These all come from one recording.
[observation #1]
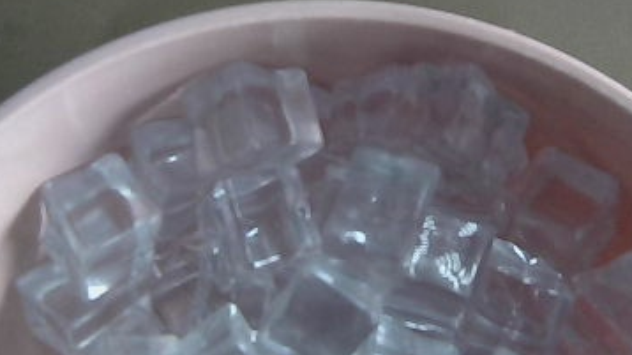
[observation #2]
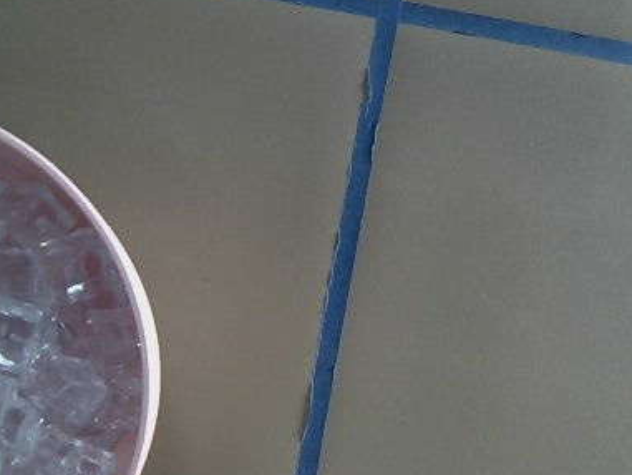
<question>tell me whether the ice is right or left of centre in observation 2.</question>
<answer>left</answer>
